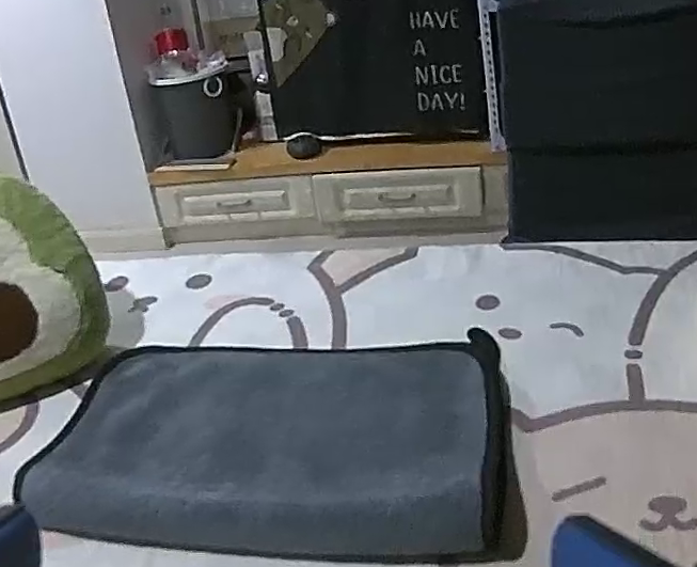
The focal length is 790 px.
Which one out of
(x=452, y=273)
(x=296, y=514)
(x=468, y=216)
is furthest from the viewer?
(x=468, y=216)

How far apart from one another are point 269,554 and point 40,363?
0.253 meters

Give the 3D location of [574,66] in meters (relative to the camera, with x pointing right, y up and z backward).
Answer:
(0.349, 0.335, -1.160)

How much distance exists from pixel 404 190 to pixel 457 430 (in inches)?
70.07

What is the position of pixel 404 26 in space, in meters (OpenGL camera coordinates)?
(0.154, 0.692, -2.061)

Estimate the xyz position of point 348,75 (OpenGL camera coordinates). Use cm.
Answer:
(0.4, 58.1, -216.9)

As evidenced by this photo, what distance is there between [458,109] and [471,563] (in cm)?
188.0

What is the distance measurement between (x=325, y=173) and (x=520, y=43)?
112.1 centimetres

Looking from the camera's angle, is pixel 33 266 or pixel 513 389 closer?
pixel 513 389

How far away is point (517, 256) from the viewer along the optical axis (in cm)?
67.5

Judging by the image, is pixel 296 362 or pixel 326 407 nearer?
pixel 326 407

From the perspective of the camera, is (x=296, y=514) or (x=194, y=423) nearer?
(x=296, y=514)

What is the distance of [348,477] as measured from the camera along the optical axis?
45.1 centimetres

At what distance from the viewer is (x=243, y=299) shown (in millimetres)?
664

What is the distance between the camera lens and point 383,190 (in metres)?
2.230

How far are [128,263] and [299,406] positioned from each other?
30.7cm

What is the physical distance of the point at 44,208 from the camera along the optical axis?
1.943ft

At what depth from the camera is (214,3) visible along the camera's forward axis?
96.55 inches

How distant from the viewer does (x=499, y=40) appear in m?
1.148

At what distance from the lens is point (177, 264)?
0.735 meters

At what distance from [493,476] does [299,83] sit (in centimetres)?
192.6

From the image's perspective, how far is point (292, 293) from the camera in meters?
0.664

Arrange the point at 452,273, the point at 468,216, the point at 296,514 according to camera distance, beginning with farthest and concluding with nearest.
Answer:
the point at 468,216 > the point at 452,273 > the point at 296,514
